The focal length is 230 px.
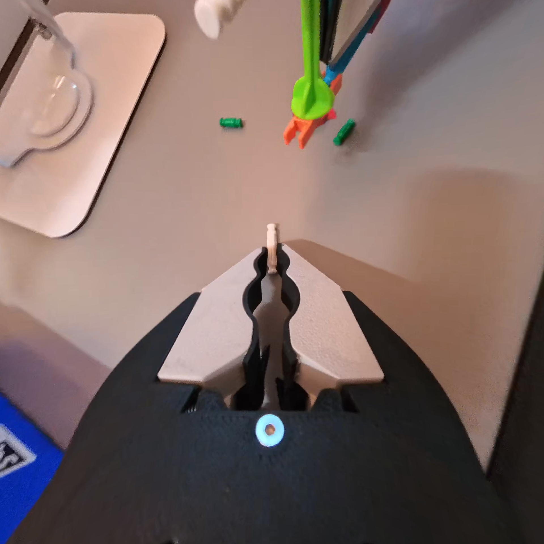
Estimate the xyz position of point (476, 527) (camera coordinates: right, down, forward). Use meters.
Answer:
(0.034, 0.042, 0.038)

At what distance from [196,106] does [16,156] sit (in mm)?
181

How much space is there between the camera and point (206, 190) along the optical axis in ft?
0.572

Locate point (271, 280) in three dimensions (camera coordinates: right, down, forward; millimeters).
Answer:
(0, 6, 152)

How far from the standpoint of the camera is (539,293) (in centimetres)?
11.8

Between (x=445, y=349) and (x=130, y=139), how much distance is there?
0.279 metres

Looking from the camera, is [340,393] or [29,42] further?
[29,42]

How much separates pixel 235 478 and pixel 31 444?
209mm

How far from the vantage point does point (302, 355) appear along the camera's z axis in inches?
2.72

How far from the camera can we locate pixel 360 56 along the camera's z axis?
16.5 centimetres

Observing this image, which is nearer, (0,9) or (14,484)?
(14,484)

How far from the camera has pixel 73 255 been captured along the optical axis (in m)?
0.191

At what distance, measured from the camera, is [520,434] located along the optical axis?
104mm

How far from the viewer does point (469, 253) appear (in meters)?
0.130

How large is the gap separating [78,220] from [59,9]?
26.6 cm

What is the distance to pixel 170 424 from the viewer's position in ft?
0.165

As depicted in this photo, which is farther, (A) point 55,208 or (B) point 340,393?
(A) point 55,208

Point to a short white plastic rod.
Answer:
[271,244]
